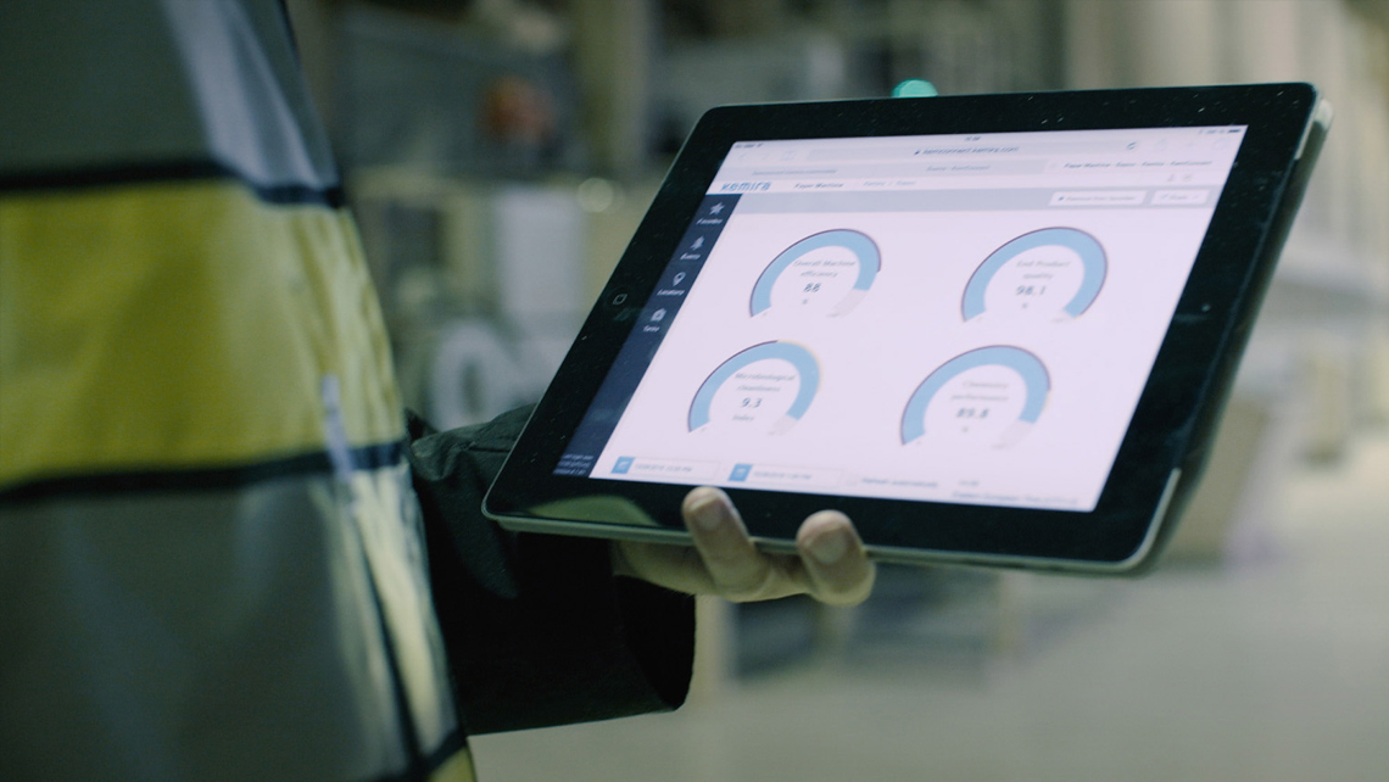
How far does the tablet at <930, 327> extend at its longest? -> Probably 23.5 centimetres.
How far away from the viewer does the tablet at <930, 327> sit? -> About 55.3 centimetres.
